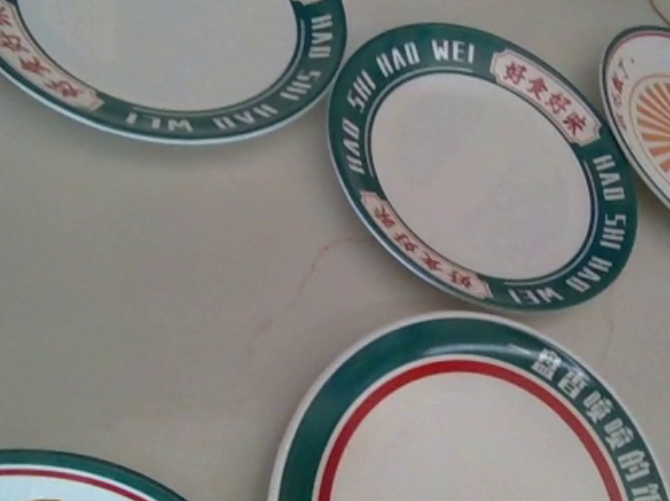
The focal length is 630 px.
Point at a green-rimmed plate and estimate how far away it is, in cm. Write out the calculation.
Location: (479, 164)
Edges: (353, 57), (611, 282)
Apparent size = √((611 - 353)² + (282 - 57)²) = 342 px
True size ≈ 17.6 cm
Distance = focal length × true size / apparent size = 630 × 17.6 / 342 = 32.4 cm
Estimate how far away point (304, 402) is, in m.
0.241
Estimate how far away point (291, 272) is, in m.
0.282
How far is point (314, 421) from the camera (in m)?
0.241
